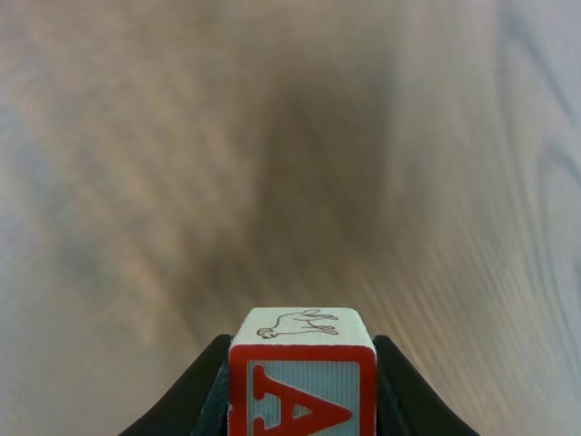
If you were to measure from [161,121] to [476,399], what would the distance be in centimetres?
24.4

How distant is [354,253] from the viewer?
0.592 ft

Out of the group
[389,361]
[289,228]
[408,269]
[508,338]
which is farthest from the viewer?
[508,338]

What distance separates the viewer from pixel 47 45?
116 mm

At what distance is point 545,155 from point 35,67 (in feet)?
0.892

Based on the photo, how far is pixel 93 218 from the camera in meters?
0.127

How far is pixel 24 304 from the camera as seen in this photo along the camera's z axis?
121mm

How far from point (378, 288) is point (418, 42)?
0.119 m

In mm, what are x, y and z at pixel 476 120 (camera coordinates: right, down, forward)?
(101, -53, 211)

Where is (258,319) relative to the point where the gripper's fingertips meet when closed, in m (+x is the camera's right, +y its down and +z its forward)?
(-0.009, -0.009, 0.004)

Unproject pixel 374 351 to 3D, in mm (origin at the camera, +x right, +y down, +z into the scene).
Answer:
(17, 27, 79)

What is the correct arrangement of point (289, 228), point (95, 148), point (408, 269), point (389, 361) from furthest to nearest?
point (408, 269) → point (289, 228) → point (95, 148) → point (389, 361)

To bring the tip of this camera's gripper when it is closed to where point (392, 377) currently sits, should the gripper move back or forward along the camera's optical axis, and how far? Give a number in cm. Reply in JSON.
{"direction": "back", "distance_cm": 2.4}

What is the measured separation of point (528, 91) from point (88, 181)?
240 mm

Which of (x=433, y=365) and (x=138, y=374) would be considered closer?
(x=138, y=374)

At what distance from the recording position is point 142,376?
5.56 inches

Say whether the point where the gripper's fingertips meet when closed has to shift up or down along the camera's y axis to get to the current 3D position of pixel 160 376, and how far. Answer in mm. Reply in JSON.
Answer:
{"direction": "down", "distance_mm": 24}

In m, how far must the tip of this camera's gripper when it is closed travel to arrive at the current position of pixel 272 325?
0.010

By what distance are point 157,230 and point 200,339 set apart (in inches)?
1.79

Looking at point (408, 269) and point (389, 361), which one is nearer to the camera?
point (389, 361)

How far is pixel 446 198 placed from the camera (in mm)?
206

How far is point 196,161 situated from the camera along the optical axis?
14.1 cm

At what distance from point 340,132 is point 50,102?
106mm

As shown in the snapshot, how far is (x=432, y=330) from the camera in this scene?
0.704ft

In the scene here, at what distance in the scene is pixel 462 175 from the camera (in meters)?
0.210

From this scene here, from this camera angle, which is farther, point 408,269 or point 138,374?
point 408,269

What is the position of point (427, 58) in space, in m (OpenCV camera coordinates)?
(0.066, -0.077, 0.188)
